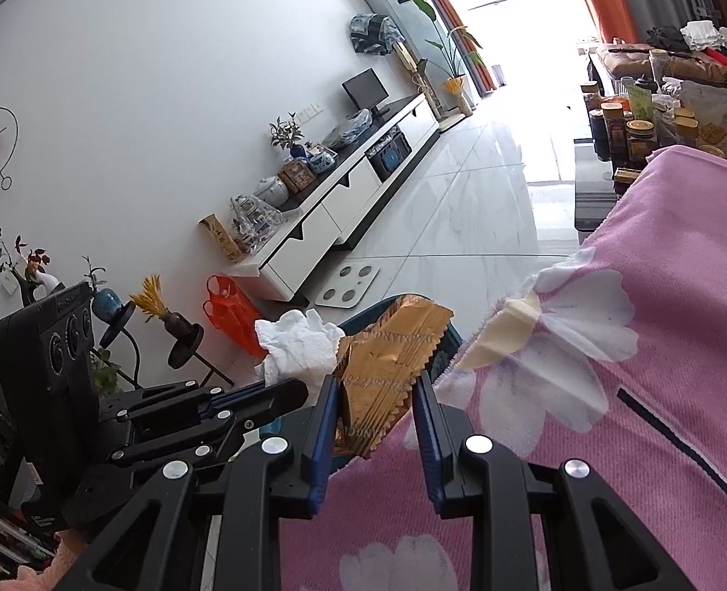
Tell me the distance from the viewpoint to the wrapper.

around 11.5 cm

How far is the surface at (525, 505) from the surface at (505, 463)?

around 1.4 cm

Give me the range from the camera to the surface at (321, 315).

around 154.5 cm

